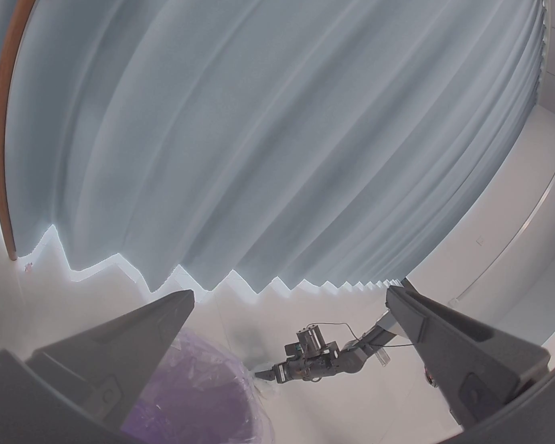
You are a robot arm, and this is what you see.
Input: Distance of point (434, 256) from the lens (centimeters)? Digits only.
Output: 183.2
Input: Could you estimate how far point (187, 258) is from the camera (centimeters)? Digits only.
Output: 59.7
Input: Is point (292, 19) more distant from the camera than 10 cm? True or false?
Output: True
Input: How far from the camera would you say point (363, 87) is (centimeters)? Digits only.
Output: 35.3
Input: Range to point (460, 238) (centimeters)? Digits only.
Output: 165.4
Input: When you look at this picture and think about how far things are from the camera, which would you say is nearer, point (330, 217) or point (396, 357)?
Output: point (330, 217)
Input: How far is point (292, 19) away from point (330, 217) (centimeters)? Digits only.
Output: 50.8
